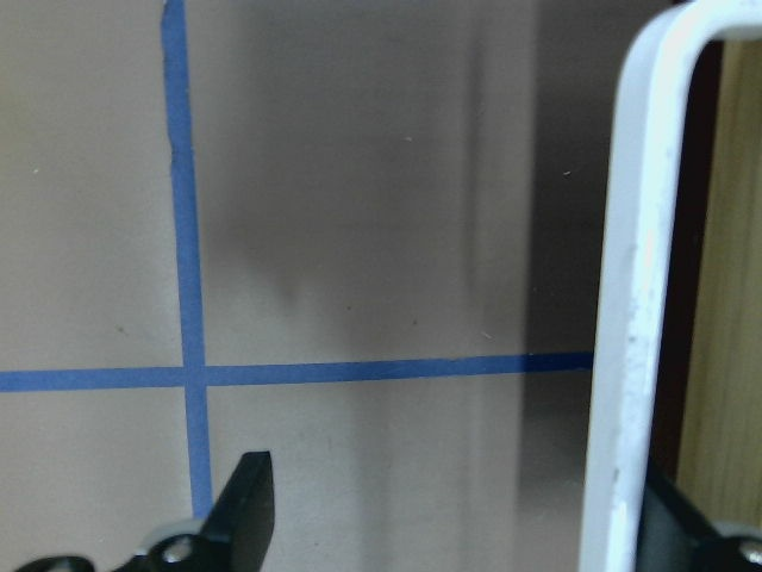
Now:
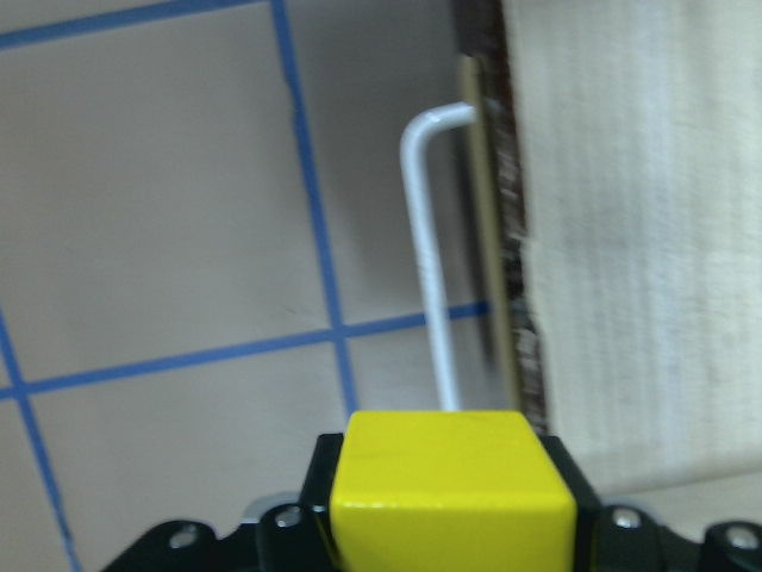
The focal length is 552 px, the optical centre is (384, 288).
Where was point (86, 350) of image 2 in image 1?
out of view
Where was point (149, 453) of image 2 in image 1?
out of view
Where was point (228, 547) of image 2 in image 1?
on the gripper
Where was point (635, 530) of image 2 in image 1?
on the gripper
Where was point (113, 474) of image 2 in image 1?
out of view
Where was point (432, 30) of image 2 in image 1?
out of view
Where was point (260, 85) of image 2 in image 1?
out of view
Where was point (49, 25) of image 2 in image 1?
out of view
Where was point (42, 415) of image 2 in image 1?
out of view
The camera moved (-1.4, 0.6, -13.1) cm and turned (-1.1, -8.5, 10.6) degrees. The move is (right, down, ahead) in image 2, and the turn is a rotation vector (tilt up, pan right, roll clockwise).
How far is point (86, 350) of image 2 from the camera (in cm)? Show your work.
Same point in image 1: out of view, so can't triangulate
Depth by eye: about 39.0 cm
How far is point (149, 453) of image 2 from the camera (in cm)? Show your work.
Same point in image 1: out of view, so can't triangulate
Depth by eye: about 40.8 cm
